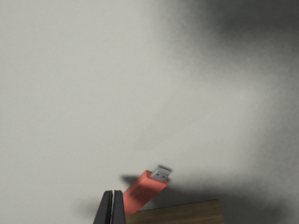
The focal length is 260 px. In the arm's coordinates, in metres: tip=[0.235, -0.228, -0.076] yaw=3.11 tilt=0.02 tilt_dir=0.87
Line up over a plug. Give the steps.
Plug: pixel (144, 189)
Where the gripper would land: (116, 170)
Offset right in the picture ~ 0.015 m
Offset up in the picture ~ -0.010 m
Picture right, in the arm's axes = (cos(yaw), sin(yaw)) = (cos(3.11), sin(3.11)) = (-1.000, 0.032)
Picture up, in the arm's axes = (-sin(yaw), cos(yaw)) = (-0.032, -1.000)
Move = offset right * picture right + offset up * picture up = 0.015 * (-1.000, 0.032) + (-0.010) * (-0.032, -1.000) = (-0.015, 0.010) m
Goal = tip + move = (0.235, -0.228) + (-0.015, 0.010) = (0.220, -0.218) m
Distance to move = sqrt((-0.015)**2 + 0.010**2) = 0.018 m
Already lined up (within 0.02 m)? 0.018 < 0.02, so yes
